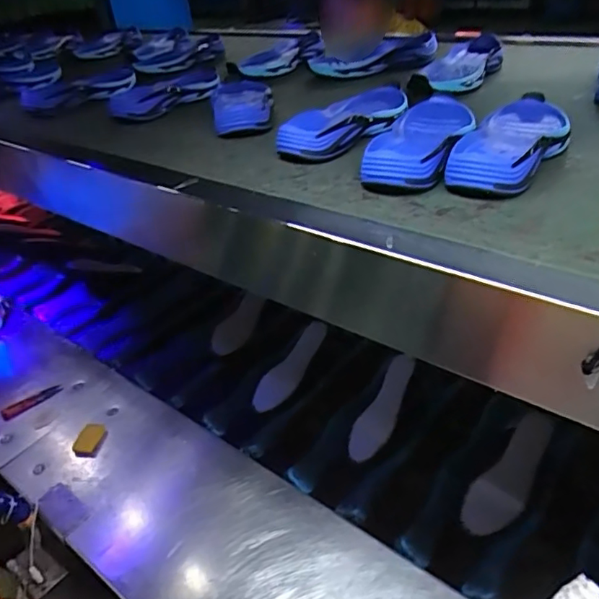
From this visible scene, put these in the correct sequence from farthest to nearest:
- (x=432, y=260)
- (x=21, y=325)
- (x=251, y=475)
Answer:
(x=21, y=325), (x=251, y=475), (x=432, y=260)

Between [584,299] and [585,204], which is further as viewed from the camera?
[585,204]

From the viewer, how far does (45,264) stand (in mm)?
1393

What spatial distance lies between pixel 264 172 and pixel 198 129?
0.250 metres

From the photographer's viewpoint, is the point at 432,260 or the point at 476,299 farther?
the point at 476,299

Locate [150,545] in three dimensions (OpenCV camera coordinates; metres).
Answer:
(-0.198, 0.326, 0.716)

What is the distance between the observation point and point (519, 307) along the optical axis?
2.554ft

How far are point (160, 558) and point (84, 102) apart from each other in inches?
29.02

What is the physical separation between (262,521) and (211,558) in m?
0.078

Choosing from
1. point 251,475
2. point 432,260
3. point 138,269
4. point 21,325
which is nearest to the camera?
point 432,260

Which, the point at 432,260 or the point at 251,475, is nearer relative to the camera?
the point at 432,260

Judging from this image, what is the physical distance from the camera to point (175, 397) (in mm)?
984

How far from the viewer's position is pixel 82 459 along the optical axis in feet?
2.724

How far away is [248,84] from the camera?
0.848 metres

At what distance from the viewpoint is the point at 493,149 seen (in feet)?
1.705

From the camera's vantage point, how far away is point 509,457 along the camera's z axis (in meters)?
0.745

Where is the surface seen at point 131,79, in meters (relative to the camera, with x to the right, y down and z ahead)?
(-0.327, -0.428, 1.049)

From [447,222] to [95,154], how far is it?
18.23 inches

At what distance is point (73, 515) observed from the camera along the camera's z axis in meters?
0.763

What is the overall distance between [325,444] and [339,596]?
269mm

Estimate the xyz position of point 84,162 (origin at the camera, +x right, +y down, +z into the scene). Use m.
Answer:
(-0.269, -0.172, 0.673)

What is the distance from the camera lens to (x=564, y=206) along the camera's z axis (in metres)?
0.458

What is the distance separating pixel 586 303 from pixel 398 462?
542mm
